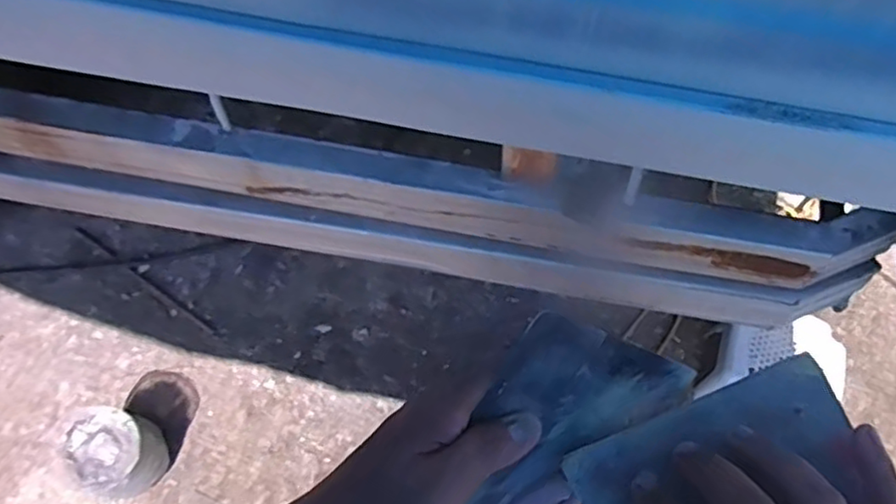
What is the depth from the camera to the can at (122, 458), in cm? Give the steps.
Edge pixels: (62, 453), (168, 453)
Real span parallel to the image plane ≈ 22.8 cm
Apparent span = 168 - 62 = 106 px
Focal length ≈ 650 px
Depth = focal length * real span / apparent span = 650 * 22.8 / 106 = 139.8 cm
